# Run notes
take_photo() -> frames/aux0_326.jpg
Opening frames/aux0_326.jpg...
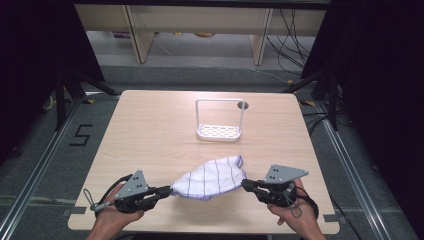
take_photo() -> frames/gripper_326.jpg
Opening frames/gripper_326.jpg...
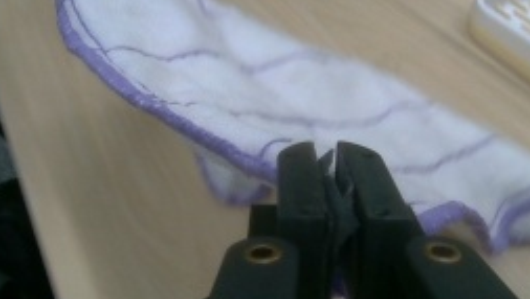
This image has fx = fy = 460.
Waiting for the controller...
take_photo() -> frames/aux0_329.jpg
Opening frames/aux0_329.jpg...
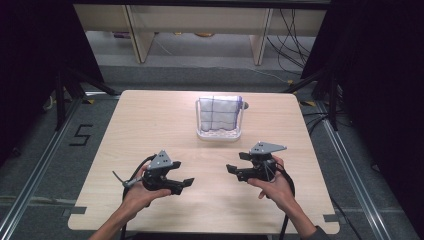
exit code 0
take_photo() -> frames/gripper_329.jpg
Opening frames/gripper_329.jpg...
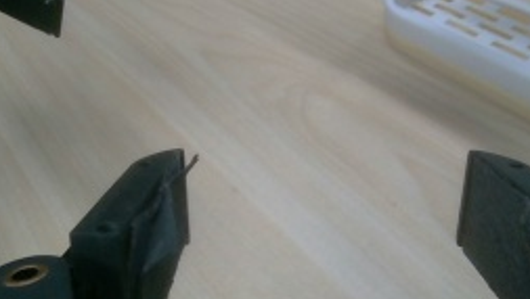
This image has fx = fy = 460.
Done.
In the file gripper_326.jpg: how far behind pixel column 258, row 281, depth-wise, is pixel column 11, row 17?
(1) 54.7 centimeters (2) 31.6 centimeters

(2)

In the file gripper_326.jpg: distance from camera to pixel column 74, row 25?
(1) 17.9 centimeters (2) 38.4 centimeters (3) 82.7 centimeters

(1)

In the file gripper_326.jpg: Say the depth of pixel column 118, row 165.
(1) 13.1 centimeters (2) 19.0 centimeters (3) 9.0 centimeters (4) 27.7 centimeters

(4)

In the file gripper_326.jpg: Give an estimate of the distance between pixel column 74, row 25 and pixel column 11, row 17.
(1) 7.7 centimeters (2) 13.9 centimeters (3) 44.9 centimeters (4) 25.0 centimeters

(4)

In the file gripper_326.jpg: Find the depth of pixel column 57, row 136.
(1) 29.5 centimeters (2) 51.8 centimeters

(1)

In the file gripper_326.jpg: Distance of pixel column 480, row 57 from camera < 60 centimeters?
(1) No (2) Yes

(2)

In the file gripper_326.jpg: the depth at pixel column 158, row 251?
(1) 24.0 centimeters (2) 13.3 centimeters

(1)

